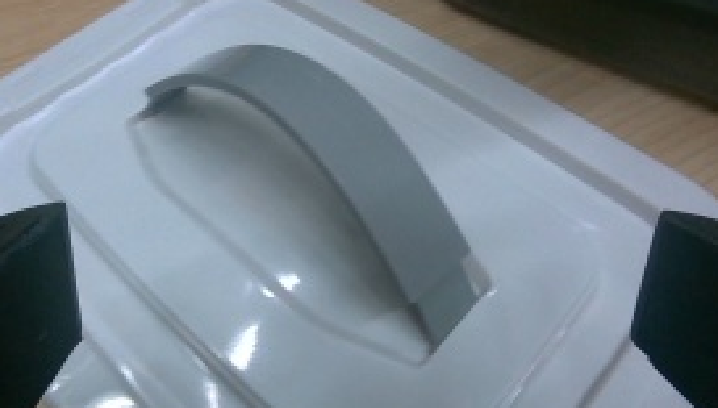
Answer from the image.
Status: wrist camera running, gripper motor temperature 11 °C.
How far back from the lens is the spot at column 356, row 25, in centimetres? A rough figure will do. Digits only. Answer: 22
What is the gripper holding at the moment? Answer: Nothing, its fingers are apart.
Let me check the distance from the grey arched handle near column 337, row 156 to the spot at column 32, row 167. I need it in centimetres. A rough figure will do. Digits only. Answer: 12
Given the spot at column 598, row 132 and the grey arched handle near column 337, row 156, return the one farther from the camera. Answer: spot at column 598, row 132
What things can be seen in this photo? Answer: A white plastic lid with a grey arched handle, two dark gripper fingers, and a dark object in the background.
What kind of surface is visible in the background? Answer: It is a light brown surface that looks like wood.
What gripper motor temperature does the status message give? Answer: 11 °C
